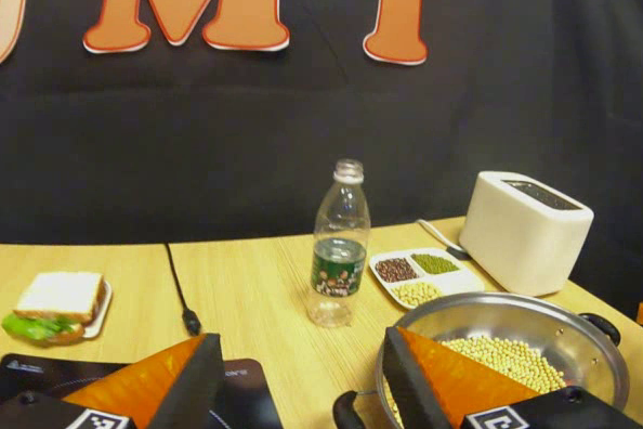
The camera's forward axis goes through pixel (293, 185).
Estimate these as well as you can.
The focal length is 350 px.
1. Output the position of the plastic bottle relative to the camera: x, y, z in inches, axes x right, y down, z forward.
(2.1, 1.5, 13.7)
